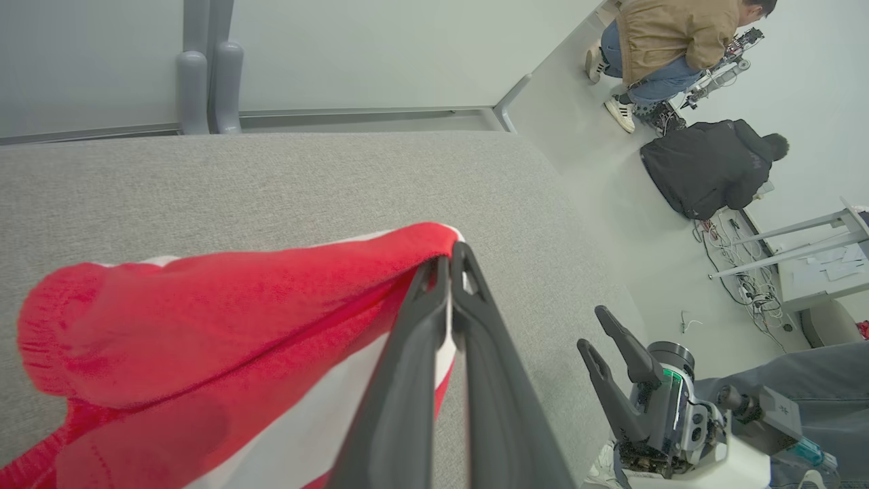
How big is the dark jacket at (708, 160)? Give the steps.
True span ≈ 44.9 cm
Edges: (696, 124), (725, 206)
Span in pixels = √((725 - 696)² + (206 - 124)²) = 87 px
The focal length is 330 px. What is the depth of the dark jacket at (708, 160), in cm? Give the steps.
Depth = focal length × true span / span in pixels = 330 × 44.9 / 87 = 170.3 cm
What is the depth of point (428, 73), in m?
0.779
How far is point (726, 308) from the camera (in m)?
1.788
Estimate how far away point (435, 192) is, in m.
0.407
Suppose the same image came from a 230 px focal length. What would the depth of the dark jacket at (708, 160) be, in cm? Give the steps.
Depth = focal length × true span / span in pixels = 230 × 44.9 / 87 = 118.7 cm
